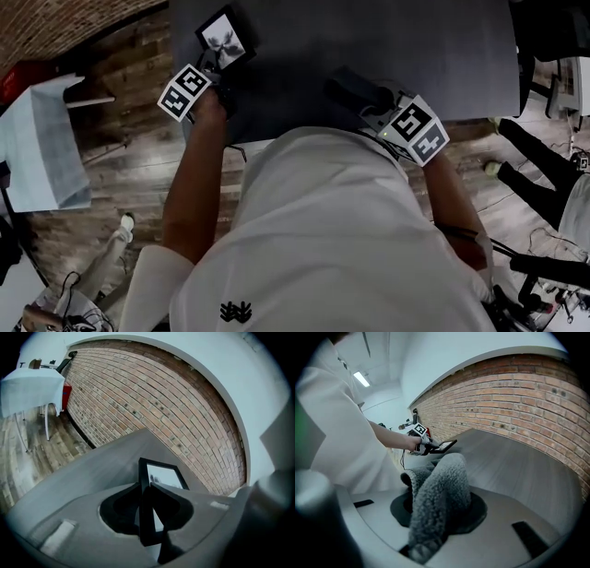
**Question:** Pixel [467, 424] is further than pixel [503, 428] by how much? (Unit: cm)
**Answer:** 35.0 cm

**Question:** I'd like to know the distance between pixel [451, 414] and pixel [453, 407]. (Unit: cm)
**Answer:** 12.3 cm

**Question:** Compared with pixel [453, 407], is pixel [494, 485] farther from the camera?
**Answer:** no

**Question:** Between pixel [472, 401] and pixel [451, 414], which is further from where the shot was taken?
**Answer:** pixel [451, 414]

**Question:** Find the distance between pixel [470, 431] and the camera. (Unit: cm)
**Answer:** 72.3 cm

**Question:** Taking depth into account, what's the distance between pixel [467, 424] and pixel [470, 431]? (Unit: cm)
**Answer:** 16.6 cm

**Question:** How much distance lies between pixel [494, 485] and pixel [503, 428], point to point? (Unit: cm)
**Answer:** 54.3 cm

